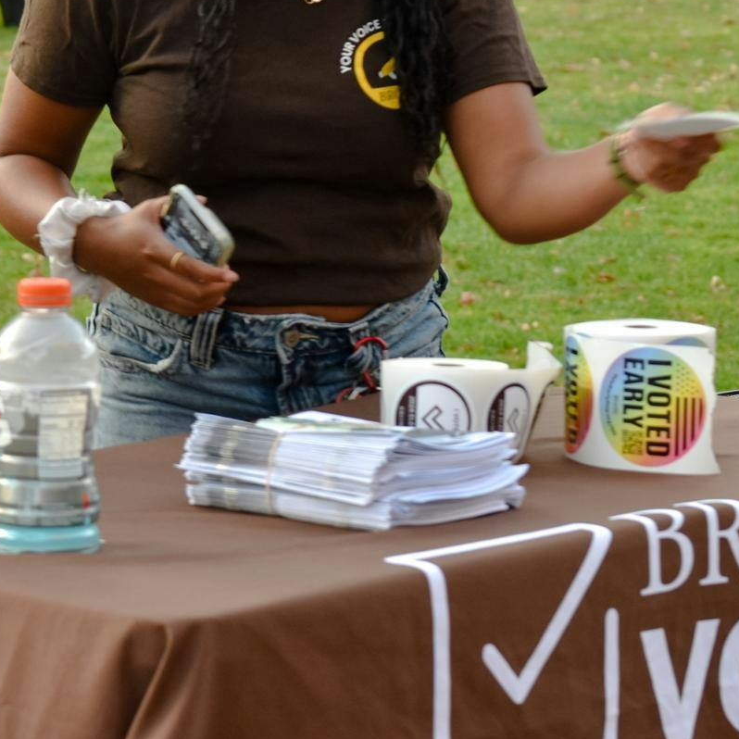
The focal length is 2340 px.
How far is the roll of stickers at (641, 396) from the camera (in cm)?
283.2
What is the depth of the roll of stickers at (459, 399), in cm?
278.7
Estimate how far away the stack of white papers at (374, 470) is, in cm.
259.2
